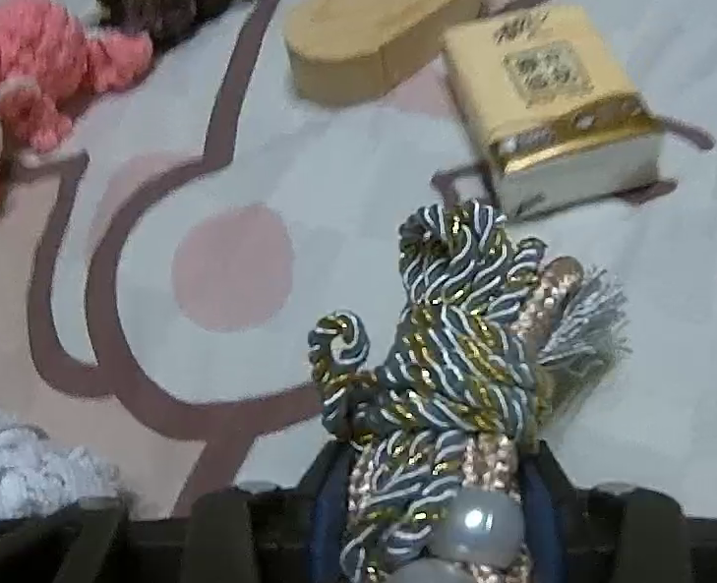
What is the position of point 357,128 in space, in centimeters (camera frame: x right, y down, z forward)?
(-0.1, -5.8, 25.7)

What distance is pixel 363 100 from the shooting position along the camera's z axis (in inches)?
10.41

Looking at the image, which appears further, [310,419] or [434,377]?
[310,419]

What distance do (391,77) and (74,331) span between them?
144mm

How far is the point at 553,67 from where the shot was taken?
0.746 ft

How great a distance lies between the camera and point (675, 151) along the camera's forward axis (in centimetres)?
22.6

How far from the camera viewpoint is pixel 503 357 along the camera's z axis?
13.0 cm

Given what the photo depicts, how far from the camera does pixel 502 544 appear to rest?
0.11 metres

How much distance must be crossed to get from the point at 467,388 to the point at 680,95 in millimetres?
168

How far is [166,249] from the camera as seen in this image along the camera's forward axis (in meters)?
0.24

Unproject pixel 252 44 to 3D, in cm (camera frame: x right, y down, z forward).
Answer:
(-4.6, -10.2, 29.2)

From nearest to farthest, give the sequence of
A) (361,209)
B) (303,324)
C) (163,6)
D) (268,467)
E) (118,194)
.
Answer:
1. (268,467)
2. (303,324)
3. (361,209)
4. (118,194)
5. (163,6)

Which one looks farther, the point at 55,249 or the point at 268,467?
the point at 55,249

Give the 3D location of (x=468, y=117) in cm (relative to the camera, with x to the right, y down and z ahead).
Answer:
(3.6, -5.8, 23.8)

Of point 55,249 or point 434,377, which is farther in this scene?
point 55,249

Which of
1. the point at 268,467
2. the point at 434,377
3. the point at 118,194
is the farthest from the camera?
the point at 118,194

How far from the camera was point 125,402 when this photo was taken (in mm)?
211

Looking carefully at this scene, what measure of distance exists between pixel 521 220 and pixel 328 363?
109 millimetres

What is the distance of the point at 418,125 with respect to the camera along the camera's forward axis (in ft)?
0.83

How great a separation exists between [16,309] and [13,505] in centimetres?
10.9

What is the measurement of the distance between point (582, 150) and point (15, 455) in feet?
0.57

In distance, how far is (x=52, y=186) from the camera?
0.27 metres

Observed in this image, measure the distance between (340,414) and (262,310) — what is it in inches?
3.66
